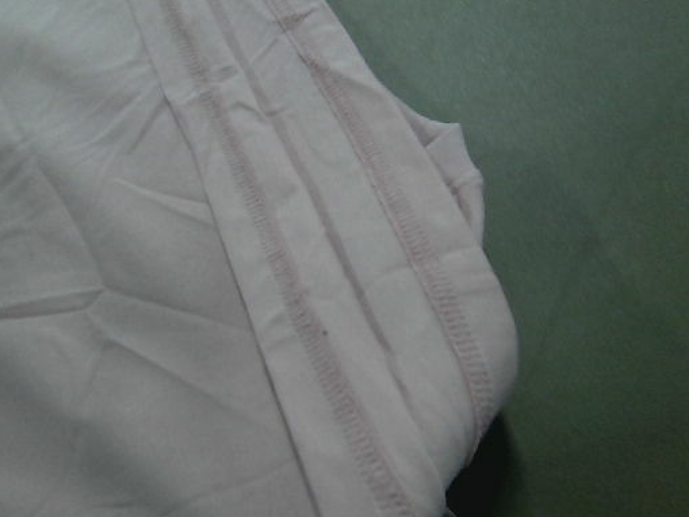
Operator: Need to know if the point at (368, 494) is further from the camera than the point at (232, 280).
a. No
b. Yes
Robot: a. No
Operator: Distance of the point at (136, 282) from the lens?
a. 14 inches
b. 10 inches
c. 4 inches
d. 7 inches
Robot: b. 10 inches
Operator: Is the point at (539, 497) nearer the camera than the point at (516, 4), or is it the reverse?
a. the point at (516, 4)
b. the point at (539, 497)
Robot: b. the point at (539, 497)
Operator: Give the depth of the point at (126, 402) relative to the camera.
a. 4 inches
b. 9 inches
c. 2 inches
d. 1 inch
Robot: b. 9 inches
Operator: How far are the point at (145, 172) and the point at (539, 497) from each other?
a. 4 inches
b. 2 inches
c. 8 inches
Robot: c. 8 inches
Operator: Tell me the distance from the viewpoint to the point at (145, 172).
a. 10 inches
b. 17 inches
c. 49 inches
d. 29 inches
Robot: a. 10 inches
